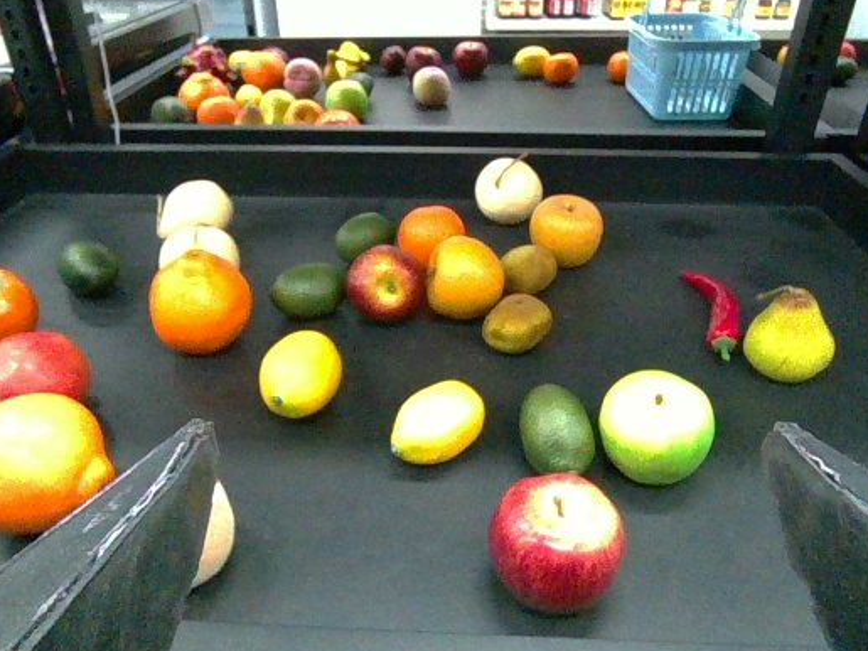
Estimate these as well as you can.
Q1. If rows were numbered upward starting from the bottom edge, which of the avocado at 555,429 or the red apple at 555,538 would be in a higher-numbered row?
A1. The avocado.

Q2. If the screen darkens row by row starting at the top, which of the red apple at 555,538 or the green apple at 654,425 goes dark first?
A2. The green apple.

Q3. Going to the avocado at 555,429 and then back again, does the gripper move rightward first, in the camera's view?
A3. Yes.

